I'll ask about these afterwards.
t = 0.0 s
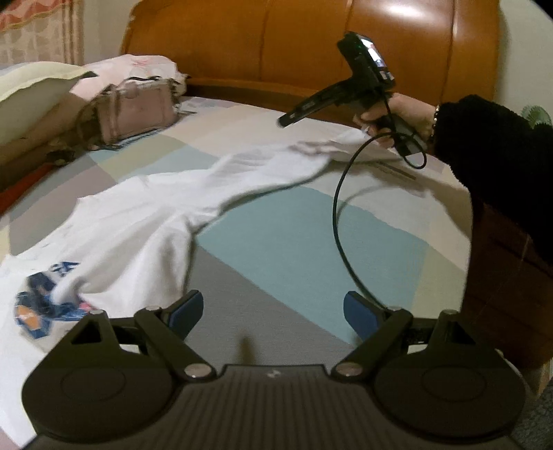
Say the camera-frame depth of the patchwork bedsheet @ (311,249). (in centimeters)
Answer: Looking through the camera, the patchwork bedsheet @ (311,249) is about 28.2 centimetres away.
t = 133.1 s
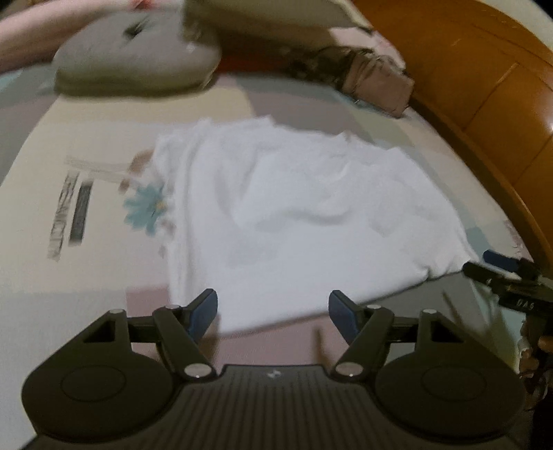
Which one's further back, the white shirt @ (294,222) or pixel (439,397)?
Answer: Comparing pixel (439,397) and the white shirt @ (294,222), the more distant object is the white shirt @ (294,222).
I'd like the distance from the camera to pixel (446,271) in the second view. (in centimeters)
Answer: Along the camera's viewing axis, pixel (446,271) in the second view is 27.5 centimetres out.
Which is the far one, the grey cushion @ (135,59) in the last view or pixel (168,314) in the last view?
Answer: Between pixel (168,314) in the last view and the grey cushion @ (135,59) in the last view, the one that lies farther from the camera is the grey cushion @ (135,59) in the last view.
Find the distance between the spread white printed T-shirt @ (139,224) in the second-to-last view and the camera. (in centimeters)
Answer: The camera sees the spread white printed T-shirt @ (139,224) in the second-to-last view at a depth of 27.9 centimetres.
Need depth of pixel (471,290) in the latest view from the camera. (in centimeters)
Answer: Relative to the camera, pixel (471,290) in the latest view sits at a depth of 27.7 centimetres.
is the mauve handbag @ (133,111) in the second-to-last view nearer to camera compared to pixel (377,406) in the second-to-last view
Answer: no
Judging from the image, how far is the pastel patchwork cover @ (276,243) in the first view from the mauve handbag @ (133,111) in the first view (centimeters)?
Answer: A straight line from the pastel patchwork cover @ (276,243) in the first view to the mauve handbag @ (133,111) in the first view would be 52.8 centimetres long.
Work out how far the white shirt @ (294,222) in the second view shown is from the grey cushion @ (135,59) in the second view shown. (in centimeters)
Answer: Straight-line distance, the white shirt @ (294,222) in the second view shown to the grey cushion @ (135,59) in the second view shown: 33.4 centimetres.
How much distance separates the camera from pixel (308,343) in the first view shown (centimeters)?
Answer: Pixel (308,343) in the first view shown has a depth from the camera of 20.3 centimetres.
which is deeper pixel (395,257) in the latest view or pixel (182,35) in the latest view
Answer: Comparing pixel (182,35) in the latest view and pixel (395,257) in the latest view, the more distant object is pixel (182,35) in the latest view.
